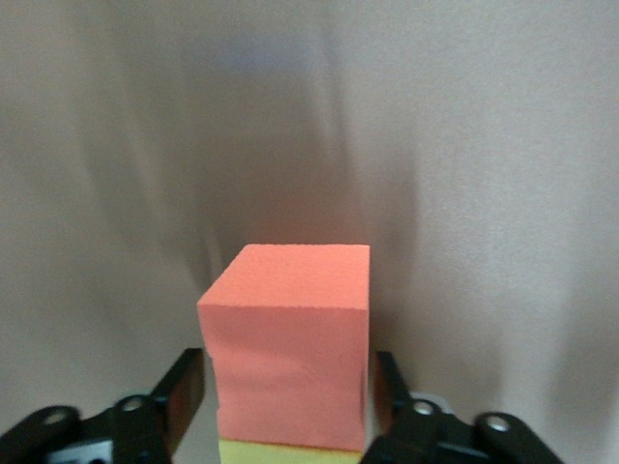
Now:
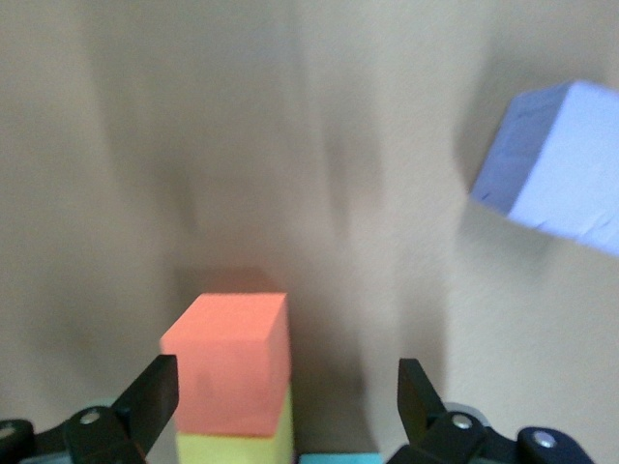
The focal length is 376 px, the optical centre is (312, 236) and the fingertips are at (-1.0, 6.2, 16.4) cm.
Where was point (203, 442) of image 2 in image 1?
[259, 450]
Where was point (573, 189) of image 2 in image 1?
out of view
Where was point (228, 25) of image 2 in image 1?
out of view
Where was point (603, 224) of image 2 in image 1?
out of view
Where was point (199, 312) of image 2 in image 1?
[248, 269]
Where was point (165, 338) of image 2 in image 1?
[204, 304]
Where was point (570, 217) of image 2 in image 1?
out of view
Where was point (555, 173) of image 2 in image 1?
out of view
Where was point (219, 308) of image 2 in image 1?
[276, 262]
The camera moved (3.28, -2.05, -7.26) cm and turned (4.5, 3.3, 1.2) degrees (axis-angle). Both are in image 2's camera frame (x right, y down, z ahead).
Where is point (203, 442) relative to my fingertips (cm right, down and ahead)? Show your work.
Same point in image 1: (259, 450)
Lens distortion: small
With the camera's turn undone = (259, 450) rotated by (-4.5, -3.3, -1.2) degrees = (239, 495)
Disparity in y = 495 − 442 = 53 px
Pixels from centre = 495 − 236 = 259 px
Depth = (focal length × move down − pixels from centre × move ahead) ÷ disparity = (376 × (-2.05) − 259 × (-7.26)) ÷ 53 = (-770.8 − (-1880.34)) ÷ 53 = 1109.54 ÷ 53 = 20.9 cm
Right of the camera ≈ -6.1 cm
Down from the camera ≈ 11.6 cm
Offset = (right, down, depth) − fingertips = (-6.1, 11.6, 20.9) − (-1.0, 6.2, 16.4) = (-5.1, 5.4, 4.5) cm
Between the fingers? no
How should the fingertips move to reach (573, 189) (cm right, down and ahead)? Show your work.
Same point in image 1: out of view, so can't triangulate
Estimated depth ≈ 15.9 cm
Right of the camera = (x − centre x) × depth ÷ focal length = (573 − 312) × 15.9 ÷ 376 = 11.0 cm
Down from the camera = (y − centre y) × depth ÷ focal length = (189 − 236) × 15.9 ÷ 376 = -2.0 cm
Offset = (right, down, depth) − fingertips = (11.0, -2.0, 15.9) − (-1.0, 6.2, 16.4) = (12.0, -8.2, -0.5) cm
Between the fingers? no
